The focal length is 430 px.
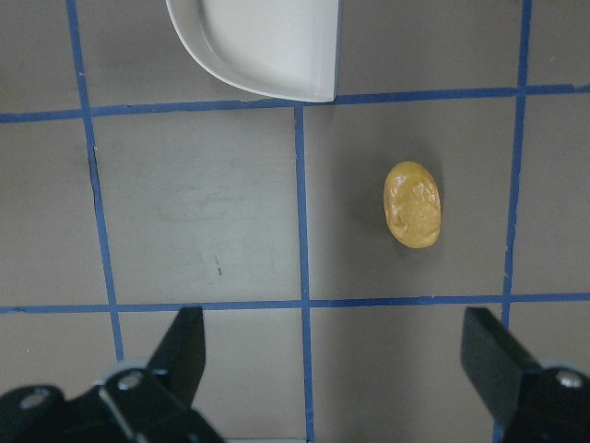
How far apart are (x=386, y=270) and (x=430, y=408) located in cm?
18.1

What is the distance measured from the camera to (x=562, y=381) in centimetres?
10.0

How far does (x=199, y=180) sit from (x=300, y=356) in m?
0.241

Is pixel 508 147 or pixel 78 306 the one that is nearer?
pixel 508 147

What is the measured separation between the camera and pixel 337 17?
45.2cm

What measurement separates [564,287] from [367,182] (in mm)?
261

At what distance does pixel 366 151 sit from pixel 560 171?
217 mm

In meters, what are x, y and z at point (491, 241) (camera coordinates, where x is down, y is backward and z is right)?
(0.024, -0.487, 0.220)

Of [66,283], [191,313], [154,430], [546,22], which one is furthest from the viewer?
[66,283]

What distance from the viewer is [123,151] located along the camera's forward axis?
18.90 inches

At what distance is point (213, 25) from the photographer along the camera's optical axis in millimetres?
459

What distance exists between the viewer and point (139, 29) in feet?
1.516

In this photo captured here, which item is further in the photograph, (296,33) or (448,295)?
(448,295)

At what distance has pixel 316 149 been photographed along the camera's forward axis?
18.76 inches

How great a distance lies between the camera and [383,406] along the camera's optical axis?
0.519 metres

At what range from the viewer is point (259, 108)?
47.2 centimetres

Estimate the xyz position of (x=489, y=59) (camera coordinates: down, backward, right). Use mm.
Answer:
(-173, -459, 205)

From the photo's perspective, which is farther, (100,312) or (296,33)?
(100,312)

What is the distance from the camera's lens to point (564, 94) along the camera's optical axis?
46.3 centimetres

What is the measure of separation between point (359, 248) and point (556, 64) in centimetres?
29.1

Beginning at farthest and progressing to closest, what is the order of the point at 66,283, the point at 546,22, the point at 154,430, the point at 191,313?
the point at 66,283, the point at 546,22, the point at 191,313, the point at 154,430

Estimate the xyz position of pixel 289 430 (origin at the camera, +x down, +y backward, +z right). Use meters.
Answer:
(0.263, -0.533, -0.012)

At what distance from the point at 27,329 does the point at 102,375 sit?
105 mm
